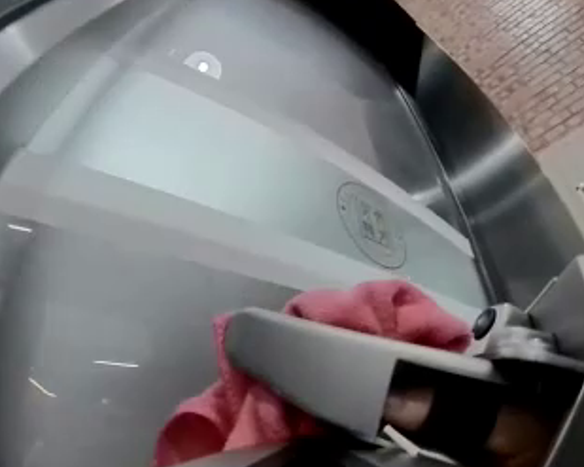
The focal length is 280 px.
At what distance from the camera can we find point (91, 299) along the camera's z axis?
0.131 m

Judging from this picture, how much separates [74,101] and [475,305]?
586 mm

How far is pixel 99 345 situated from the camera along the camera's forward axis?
0.400ft

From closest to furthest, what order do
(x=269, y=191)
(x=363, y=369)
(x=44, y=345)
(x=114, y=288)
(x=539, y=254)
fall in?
(x=363, y=369)
(x=44, y=345)
(x=114, y=288)
(x=269, y=191)
(x=539, y=254)

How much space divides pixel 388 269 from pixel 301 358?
0.247m

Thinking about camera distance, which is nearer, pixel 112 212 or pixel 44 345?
pixel 44 345

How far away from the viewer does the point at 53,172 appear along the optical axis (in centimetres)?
15.0

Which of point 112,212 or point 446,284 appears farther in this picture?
point 446,284

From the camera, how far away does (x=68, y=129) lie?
170 millimetres

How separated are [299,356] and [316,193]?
231mm

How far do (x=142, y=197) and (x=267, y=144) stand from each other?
153 millimetres

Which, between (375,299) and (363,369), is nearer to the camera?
(363,369)

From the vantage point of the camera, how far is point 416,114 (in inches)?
35.41

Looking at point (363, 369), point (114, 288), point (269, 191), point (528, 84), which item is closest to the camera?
point (363, 369)

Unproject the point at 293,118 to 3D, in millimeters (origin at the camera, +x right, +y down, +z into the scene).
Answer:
(2, -149, 369)

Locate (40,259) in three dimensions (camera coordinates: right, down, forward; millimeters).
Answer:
(-133, 7, 124)

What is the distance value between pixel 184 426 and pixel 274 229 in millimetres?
169

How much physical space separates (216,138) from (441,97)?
942mm

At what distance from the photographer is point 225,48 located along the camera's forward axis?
375 millimetres

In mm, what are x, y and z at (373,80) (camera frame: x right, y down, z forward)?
(230, -456, 806)

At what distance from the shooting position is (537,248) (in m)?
0.509

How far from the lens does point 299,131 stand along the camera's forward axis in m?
0.359

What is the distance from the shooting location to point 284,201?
0.876 ft
